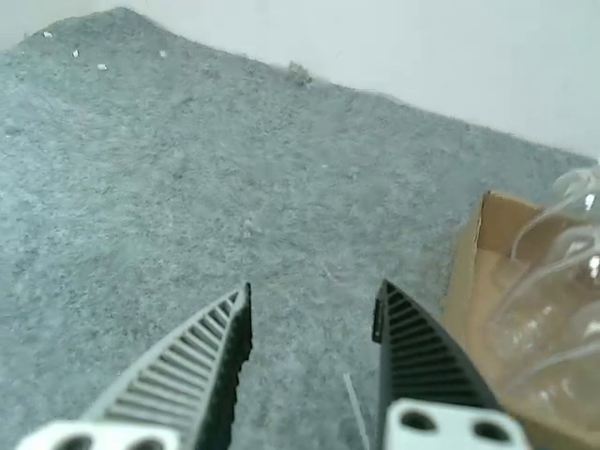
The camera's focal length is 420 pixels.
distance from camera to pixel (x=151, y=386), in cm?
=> 8.8cm.
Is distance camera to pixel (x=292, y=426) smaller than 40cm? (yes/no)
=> Yes.
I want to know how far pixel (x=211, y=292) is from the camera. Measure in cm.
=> 28.9cm.
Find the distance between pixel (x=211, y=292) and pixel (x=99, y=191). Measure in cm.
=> 13.5cm.
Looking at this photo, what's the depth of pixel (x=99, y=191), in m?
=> 0.342m.
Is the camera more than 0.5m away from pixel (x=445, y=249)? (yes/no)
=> No.
